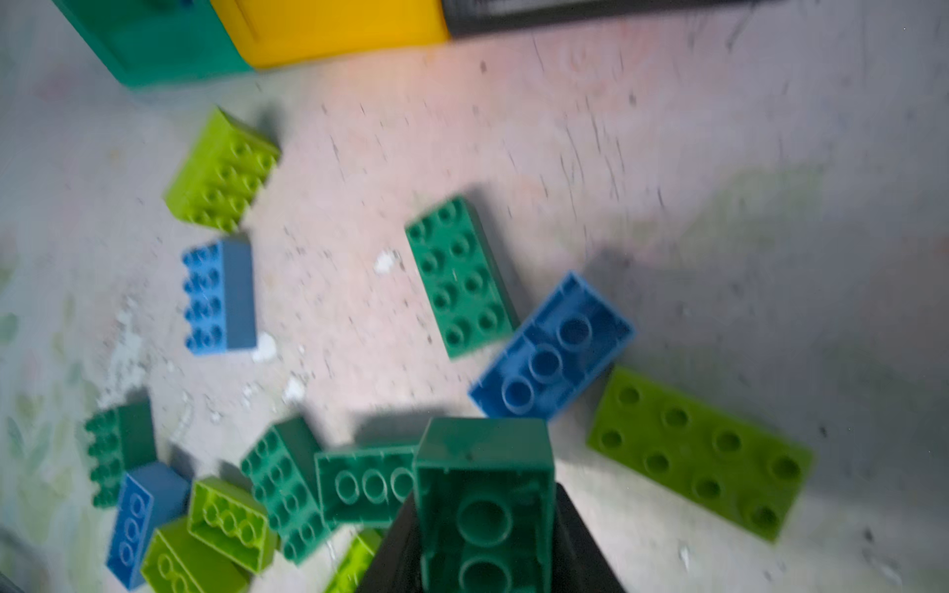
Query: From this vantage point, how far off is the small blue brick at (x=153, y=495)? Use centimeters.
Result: It's 21.0cm away.
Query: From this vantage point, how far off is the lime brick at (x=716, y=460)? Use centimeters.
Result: It's 11.4cm away.
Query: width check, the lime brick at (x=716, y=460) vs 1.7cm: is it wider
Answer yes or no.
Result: yes
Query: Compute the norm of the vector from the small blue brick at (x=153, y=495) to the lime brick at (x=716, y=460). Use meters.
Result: Somewhere around 0.310m.
